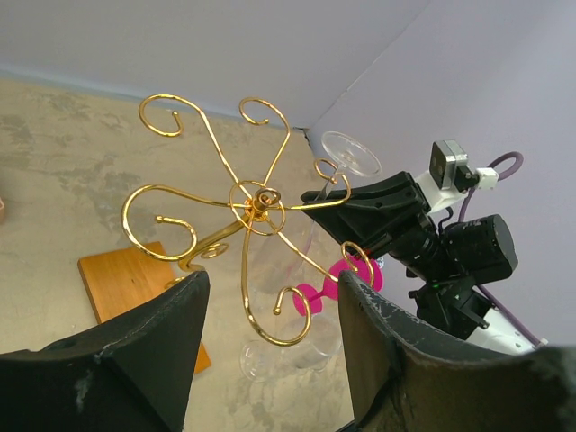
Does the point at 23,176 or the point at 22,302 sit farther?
the point at 23,176

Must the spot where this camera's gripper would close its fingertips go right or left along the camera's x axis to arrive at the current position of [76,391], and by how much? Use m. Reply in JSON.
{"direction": "left", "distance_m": 0.025}

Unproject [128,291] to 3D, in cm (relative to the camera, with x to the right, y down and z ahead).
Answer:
(-23.5, 10.3, 49.9)

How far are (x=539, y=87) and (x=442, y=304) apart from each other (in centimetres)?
51.5

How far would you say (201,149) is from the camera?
0.75 metres

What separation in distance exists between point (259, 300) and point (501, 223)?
419mm

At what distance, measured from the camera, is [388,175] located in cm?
88.8

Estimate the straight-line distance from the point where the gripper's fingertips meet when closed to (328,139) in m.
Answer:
0.24

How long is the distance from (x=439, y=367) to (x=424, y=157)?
83.1 centimetres

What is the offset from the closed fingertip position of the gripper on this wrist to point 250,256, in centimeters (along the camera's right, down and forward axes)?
(-7.4, 4.9, 54.0)

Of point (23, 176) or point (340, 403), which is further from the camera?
point (340, 403)

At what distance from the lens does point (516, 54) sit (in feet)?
2.21

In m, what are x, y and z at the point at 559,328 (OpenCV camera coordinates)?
(0.495, 0.204, 0.642)

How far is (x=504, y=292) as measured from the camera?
0.70 m

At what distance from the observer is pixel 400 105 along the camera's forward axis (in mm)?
854

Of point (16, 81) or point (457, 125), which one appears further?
point (457, 125)

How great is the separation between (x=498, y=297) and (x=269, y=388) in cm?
49.4

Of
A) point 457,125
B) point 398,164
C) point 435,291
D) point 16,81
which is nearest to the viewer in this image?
point 435,291

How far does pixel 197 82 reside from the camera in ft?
2.49

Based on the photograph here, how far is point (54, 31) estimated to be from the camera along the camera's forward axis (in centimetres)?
56.1

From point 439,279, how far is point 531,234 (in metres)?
0.38

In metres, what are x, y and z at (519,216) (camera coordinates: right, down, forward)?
(0.447, -0.005, 0.681)

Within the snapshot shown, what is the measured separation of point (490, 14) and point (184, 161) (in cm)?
68.7

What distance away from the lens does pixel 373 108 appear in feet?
2.99

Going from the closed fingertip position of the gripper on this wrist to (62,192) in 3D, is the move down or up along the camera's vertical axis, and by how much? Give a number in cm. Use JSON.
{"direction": "up", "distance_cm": 6.6}

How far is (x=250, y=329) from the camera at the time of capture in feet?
2.00

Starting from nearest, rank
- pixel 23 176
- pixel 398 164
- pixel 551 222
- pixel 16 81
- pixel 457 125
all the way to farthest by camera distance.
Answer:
pixel 23 176
pixel 16 81
pixel 551 222
pixel 457 125
pixel 398 164
